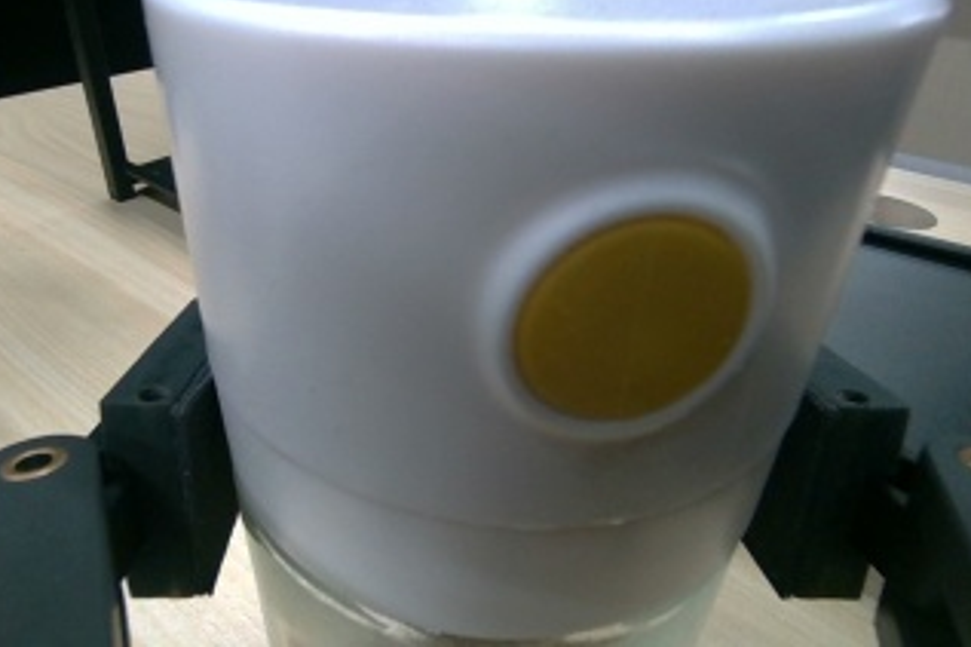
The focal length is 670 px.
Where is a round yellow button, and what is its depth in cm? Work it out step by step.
Position in the image: (632, 314)
Opposite edges: (527, 381), (743, 252)
Size in pixels = √((743 − 527)² + (381 − 252)²) = 252 px
Actual size ≈ 1.6 cm
Distance from the camera = focal length × actual size ÷ size in pixels = 670 × 1.6 ÷ 252 = 4.3 cm
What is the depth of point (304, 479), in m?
0.056
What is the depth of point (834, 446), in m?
0.067
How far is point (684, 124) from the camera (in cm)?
3.7
